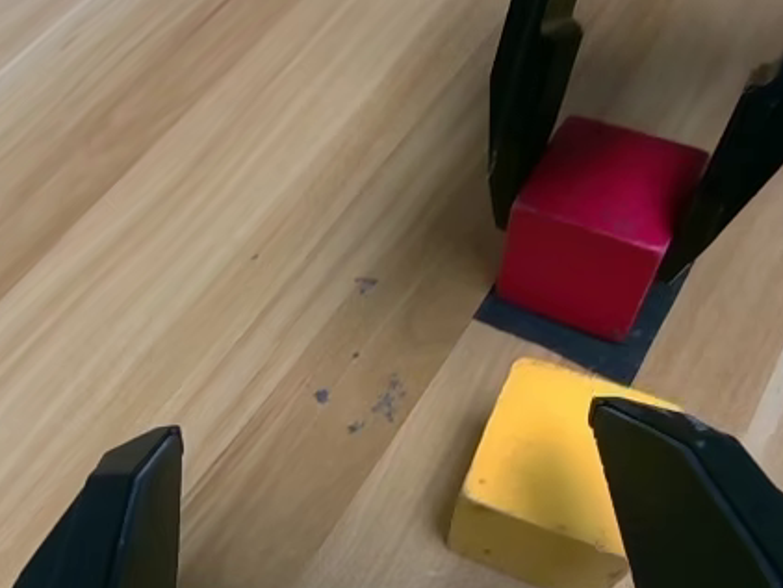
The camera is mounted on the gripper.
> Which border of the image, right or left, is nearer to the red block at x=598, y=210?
Right
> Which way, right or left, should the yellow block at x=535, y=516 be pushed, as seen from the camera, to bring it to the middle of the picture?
Left
